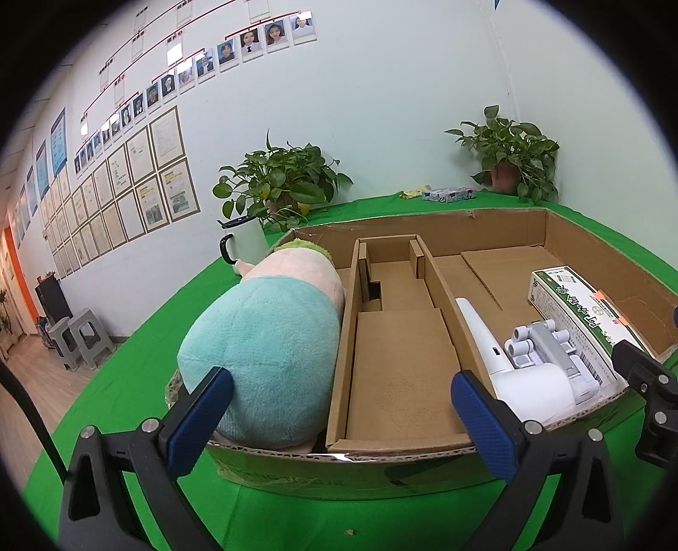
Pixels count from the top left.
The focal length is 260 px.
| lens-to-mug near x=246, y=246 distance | 0.459 m |
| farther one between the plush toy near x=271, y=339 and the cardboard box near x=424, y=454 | The plush toy |
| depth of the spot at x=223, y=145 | 1.085 m |
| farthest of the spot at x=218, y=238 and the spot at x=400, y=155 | The spot at x=218, y=238 |
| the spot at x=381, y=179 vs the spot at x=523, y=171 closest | The spot at x=523, y=171 |
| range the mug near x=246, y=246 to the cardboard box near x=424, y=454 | 0.455 m |
